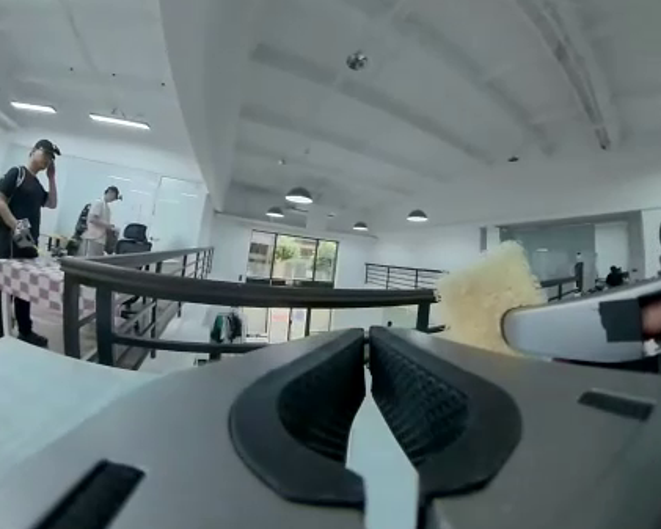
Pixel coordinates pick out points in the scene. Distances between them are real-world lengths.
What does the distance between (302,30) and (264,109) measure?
1.619 meters

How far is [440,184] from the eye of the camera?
17.326ft

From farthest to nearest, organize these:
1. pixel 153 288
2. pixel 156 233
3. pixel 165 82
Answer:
pixel 156 233
pixel 165 82
pixel 153 288

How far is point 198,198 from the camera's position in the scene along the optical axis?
13.639ft

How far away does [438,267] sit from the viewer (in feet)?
17.786

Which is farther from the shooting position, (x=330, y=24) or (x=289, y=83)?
(x=289, y=83)

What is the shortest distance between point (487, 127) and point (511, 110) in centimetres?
56.9

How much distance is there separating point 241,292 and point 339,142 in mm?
3948

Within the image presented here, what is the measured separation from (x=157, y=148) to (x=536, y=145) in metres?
7.309

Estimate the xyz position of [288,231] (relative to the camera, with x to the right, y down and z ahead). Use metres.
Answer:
(-1.133, -0.854, 6.222)

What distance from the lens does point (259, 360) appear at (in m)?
0.085

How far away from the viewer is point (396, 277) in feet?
19.595

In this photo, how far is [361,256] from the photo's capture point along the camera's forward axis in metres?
6.338

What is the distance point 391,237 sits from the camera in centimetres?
612.6

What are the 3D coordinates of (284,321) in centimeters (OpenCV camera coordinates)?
(-126.6, 157.7, 665.6)

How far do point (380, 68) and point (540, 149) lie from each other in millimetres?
3555

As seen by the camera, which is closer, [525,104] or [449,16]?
[449,16]

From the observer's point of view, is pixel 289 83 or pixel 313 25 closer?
pixel 313 25

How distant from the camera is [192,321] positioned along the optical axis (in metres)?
3.081

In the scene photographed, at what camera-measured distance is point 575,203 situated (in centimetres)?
293.6

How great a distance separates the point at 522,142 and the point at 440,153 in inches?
63.03

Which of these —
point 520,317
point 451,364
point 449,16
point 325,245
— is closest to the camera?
point 451,364

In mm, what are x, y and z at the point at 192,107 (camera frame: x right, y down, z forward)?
(-1123, -1148, 1471)
